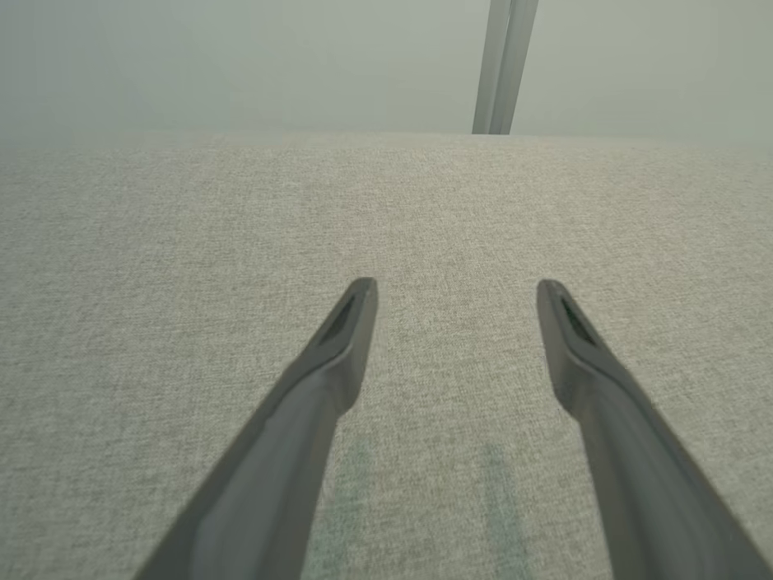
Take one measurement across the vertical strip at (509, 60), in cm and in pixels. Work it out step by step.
Actual size ~ 7.2 cm
Opposite edges: (482, 57), (525, 63)
Size in the image = sqrt((525 - 482)**2 + (63 - 57)**2) = 43 px
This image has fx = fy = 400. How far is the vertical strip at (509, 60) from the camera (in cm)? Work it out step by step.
Distance from the camera = focal length * actual size / size in the image = 400 * 7.2 / 43 = 67.0 cm
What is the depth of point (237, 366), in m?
0.157
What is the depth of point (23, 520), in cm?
11.2
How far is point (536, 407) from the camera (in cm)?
15.7
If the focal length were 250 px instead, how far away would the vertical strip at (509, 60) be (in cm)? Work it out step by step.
Distance from the camera = focal length * actual size / size in the image = 250 * 7.2 / 43 = 41.9 cm
